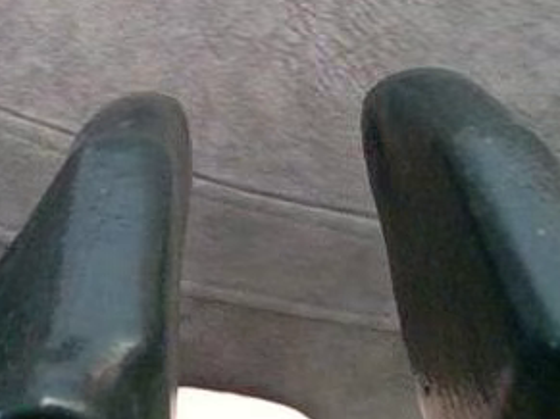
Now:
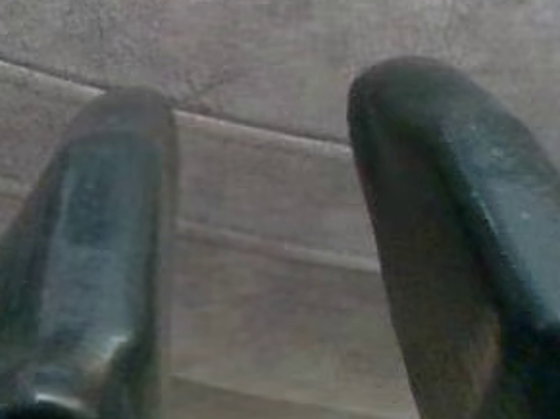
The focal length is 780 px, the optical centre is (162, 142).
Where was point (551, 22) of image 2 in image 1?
out of view
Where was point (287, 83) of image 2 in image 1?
out of view
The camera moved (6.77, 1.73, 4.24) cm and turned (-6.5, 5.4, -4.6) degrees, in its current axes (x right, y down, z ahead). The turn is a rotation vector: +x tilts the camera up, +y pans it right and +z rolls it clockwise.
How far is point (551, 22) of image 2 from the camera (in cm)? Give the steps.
Match in image 1: out of view, so can't triangulate
Depth ~ 20.3 cm
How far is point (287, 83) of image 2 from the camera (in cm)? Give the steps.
Match in image 1: out of view, so can't triangulate
Depth ~ 20.6 cm
